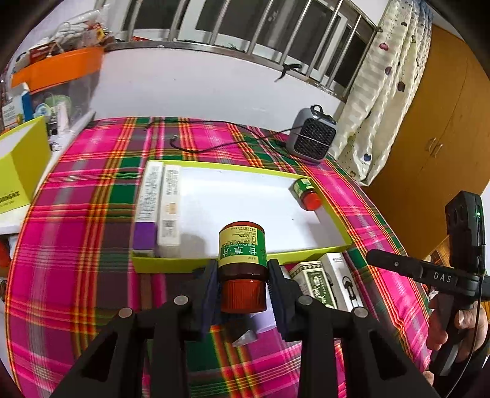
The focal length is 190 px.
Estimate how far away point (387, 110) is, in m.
0.608
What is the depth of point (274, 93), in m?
0.628
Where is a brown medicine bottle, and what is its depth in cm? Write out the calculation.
Pixel: (242, 260)
Edges: (218, 267), (267, 267)
Apparent span = 267 - 218 = 49 px
Real span ~ 3.0 cm
Depth = focal length * real span / apparent span = 190 * 3.0 / 49 = 11.6 cm
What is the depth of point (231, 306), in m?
0.099
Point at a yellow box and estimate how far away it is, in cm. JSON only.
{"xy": [143, 264], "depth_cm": 15.1}
